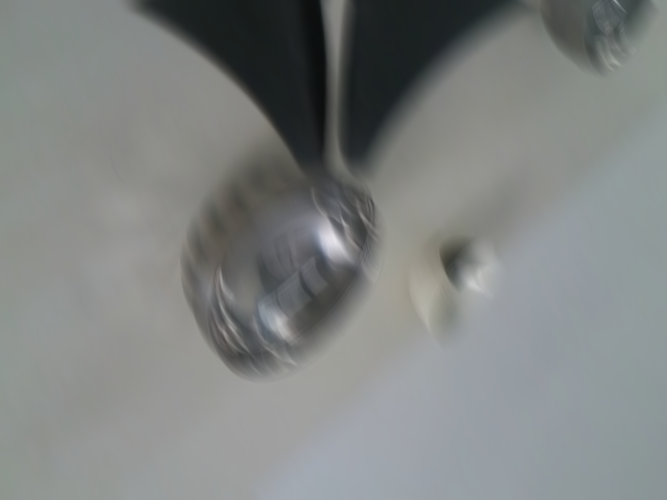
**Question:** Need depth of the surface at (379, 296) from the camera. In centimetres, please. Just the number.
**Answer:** 57.0

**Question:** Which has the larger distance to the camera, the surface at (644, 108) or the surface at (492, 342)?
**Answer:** surface at (644, 108)

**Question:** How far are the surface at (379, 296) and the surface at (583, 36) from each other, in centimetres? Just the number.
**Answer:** 30.7

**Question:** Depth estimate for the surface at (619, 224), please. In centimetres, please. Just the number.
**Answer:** 81.7

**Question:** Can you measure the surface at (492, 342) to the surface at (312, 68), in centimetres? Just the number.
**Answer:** 68.5

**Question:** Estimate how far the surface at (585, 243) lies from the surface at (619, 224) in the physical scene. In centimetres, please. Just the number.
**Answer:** 7.0

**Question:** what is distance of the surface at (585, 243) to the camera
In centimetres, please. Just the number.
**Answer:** 80.2

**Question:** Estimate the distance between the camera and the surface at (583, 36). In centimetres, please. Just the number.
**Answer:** 44.4

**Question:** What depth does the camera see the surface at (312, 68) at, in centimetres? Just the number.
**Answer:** 7.7

